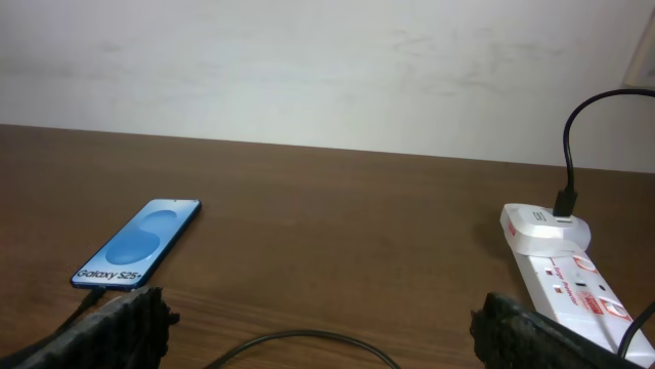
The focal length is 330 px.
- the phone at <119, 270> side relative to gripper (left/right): left
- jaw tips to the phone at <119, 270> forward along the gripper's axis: 7.8 in
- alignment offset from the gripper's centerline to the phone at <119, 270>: left: 8.4 in / down: 5.9 in
